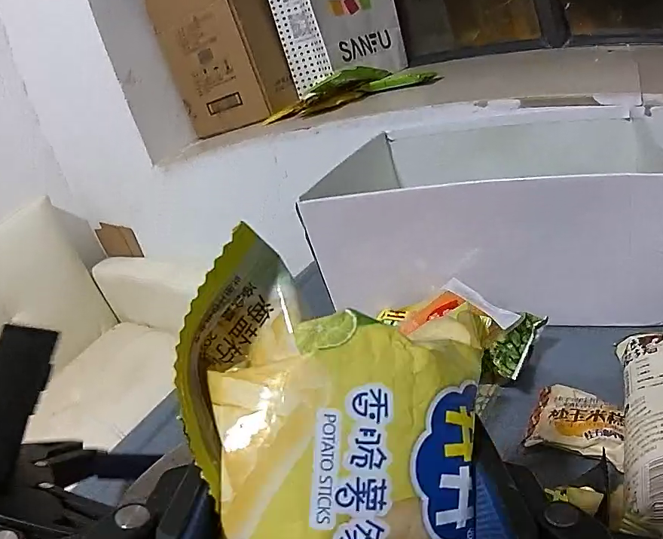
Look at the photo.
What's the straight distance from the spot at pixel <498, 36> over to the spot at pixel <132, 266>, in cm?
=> 109.4cm
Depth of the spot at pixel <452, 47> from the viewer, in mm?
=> 1011mm
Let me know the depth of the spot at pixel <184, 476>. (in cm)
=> 8.9cm
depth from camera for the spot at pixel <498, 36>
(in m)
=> 0.930m
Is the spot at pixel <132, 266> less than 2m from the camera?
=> Yes
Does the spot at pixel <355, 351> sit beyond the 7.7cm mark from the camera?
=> Yes
